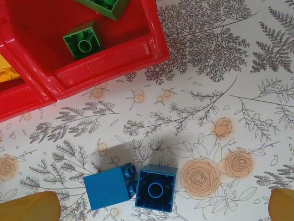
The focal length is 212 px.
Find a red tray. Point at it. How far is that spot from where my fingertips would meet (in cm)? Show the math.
Where the fingertips would meet: at (164, 201), depth: about 9.3 cm
Red tray: at (95, 72), depth: about 19.7 cm
Forward = object depth - fingertip depth = 19.7 - 9.3 = 10.4 cm
Right of the fingertips: about -6.3 cm
Down from the fingertips: about -8.1 cm
Straight-line distance = sqrt(forward^2 + right^2 + down^2) = sqrt(10.4^2 + (-6.3)^2 + (-8.1)^2) = 14.6 cm
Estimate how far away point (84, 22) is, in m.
0.24
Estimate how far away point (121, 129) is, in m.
0.23
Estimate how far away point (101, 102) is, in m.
0.23
